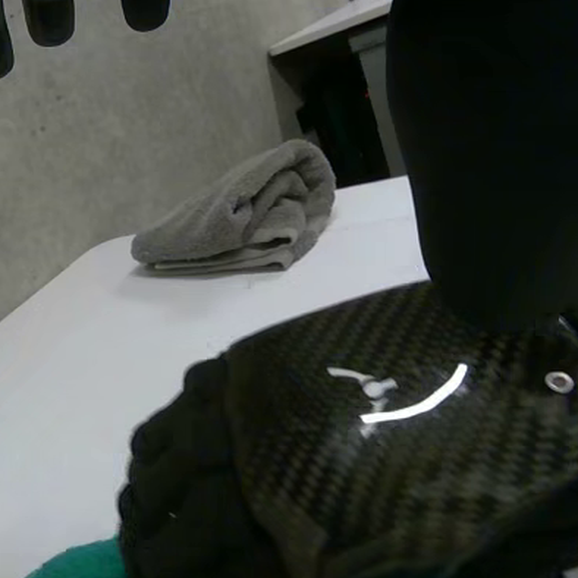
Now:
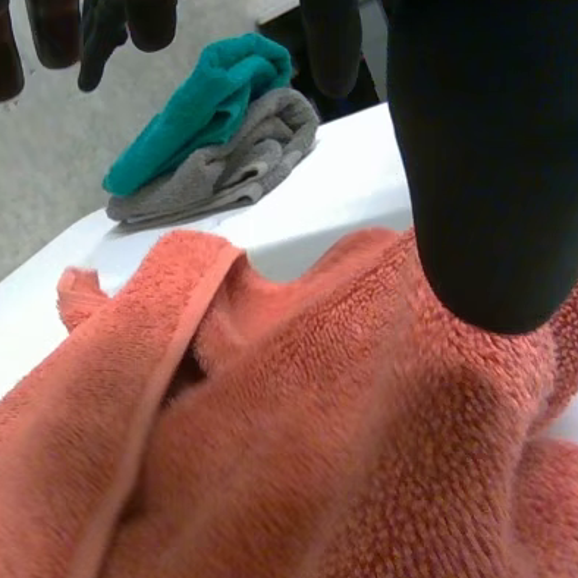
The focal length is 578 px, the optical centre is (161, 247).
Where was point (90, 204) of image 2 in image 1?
[105, 232]
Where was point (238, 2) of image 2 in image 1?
[252, 33]
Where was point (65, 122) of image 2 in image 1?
[86, 149]
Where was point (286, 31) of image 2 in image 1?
[295, 63]
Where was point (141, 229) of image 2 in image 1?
[167, 276]
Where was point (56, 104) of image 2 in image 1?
[79, 131]
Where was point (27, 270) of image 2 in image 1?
[45, 298]
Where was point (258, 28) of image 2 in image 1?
[269, 59]
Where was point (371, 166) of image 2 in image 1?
[400, 250]
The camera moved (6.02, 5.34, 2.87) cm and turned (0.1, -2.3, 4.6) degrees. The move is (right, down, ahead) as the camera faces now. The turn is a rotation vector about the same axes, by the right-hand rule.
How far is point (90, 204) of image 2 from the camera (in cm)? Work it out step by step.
Same point in image 1: (105, 232)
Lens distortion: small
Without the rotation = (105, 232) rotated by (-0.1, 2.3, -4.6) degrees = (127, 237)
Parallax in x = 127 − 90 = 37 px
Pixels from centre = 127 − 161 = -34 px
Depth = (focal length × move right − pixels from centre × move ahead) / parallax = (578 × 6.02 − (-34) × 2.87) / 37 = (3479.56 − (-97.58)) / 37 = 3577.14 / 37 = 96.7 cm
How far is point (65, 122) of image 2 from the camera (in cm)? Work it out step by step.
Same point in image 1: (86, 149)
Lens distortion: small
Without the rotation = (86, 149) rotated by (-0.1, 2.3, -4.6) degrees = (102, 156)
Parallax in x = 102 − 65 = 37 px
Pixels from centre = 102 − 161 = -59 px
Depth = (focal length × move right − pixels from centre × move ahead) / parallax = (578 × 6.02 − (-59) × 2.87) / 37 = (3479.56 − (-169.33)) / 37 = 3648.89 / 37 = 98.6 cm
